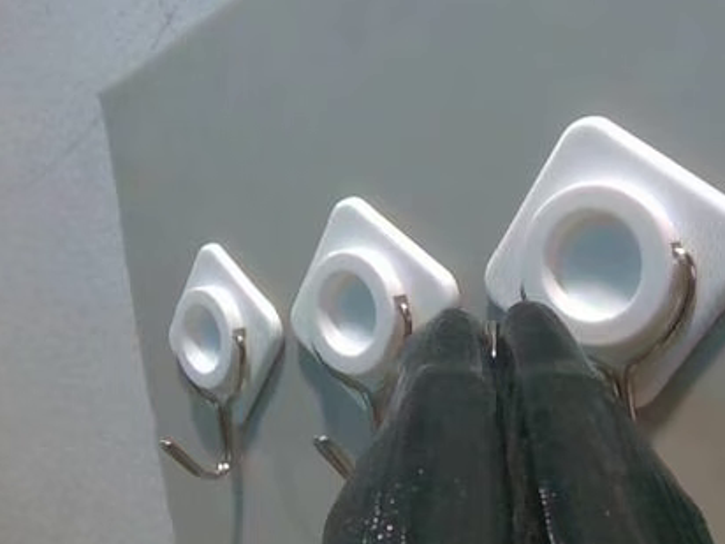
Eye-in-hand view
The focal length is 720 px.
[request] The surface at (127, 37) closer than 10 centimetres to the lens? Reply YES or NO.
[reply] NO
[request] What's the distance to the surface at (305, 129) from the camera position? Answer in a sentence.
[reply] From the viewpoint of this photo, the surface at (305, 129) is 17.8 centimetres away.
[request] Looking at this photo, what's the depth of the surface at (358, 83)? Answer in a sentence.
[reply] The surface at (358, 83) appears at a camera distance of 16.4 centimetres.
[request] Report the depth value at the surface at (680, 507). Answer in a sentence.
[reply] As far as I can tell, the surface at (680, 507) is 6.1 centimetres from the camera.
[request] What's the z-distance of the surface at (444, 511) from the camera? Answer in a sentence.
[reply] From where the picture was taken, the surface at (444, 511) is about 6.0 centimetres away.
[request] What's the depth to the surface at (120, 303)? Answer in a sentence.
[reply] The camera's distance to the surface at (120, 303) comes out to 26.2 centimetres.
